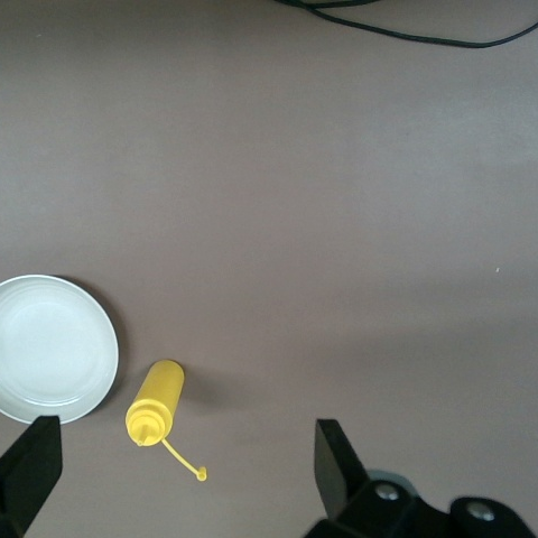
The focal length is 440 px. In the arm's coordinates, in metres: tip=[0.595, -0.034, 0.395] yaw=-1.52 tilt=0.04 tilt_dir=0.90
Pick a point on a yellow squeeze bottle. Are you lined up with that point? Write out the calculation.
Yellow squeeze bottle: at (148, 417)
Where the gripper would land: (218, 289)
Error right in the picture ≈ -0.067 m
Error up in the picture ≈ -0.107 m
Picture right, in the arm's axes = (cos(yaw), sin(yaw)) = (cos(-1.52), sin(-1.52)) = (0.051, -0.999)
Picture up, in the arm's axes = (-sin(yaw), cos(yaw)) = (0.999, 0.051)
Move = error right × picture right + error up × picture up = -0.067 × (0.051, -0.999) + (-0.107) × (0.999, 0.051) = (-0.110, 0.061) m
Target = tip + move = (0.595, -0.034) + (-0.110, 0.061) = (0.485, 0.027) m
Distance to move = √((-0.110)² + 0.061²) = 0.126 m
Lined up (within 0.02 m)? 0.126 ≥ 0.02, so no
